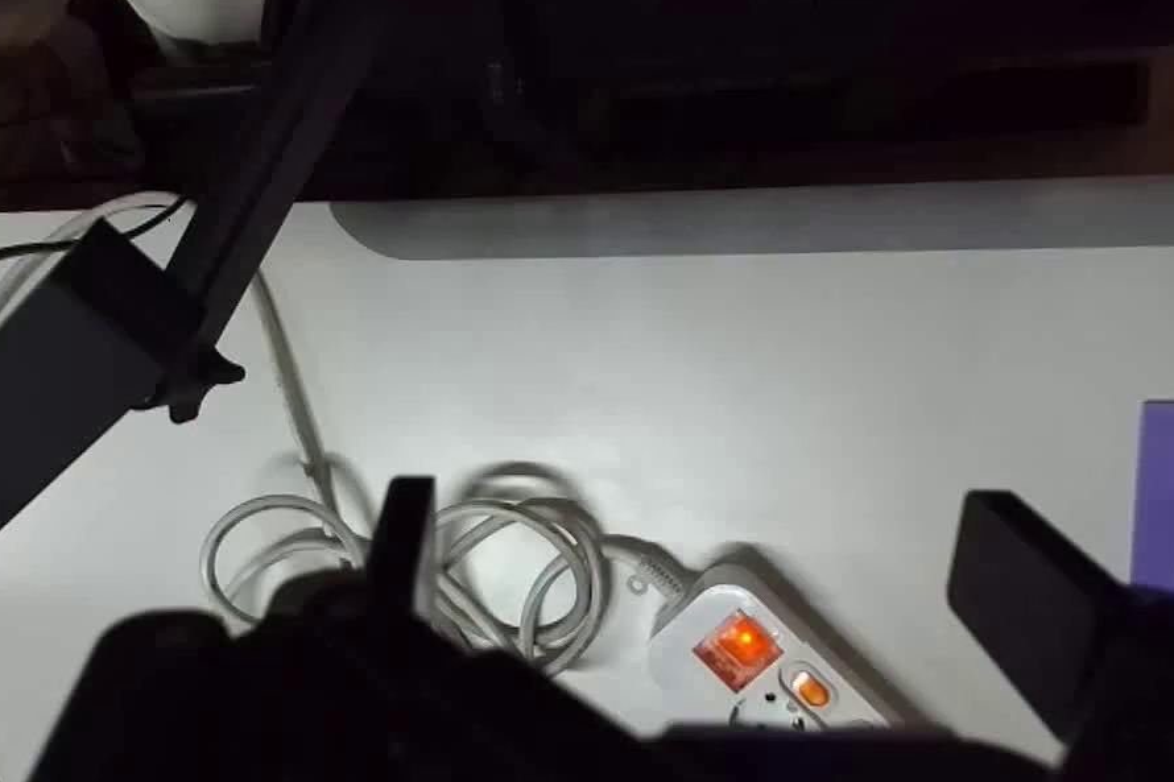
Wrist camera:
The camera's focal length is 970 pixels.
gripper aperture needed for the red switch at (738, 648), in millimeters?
Best guess: 38 mm.
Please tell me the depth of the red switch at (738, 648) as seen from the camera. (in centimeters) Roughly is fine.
Approximately 51 cm.
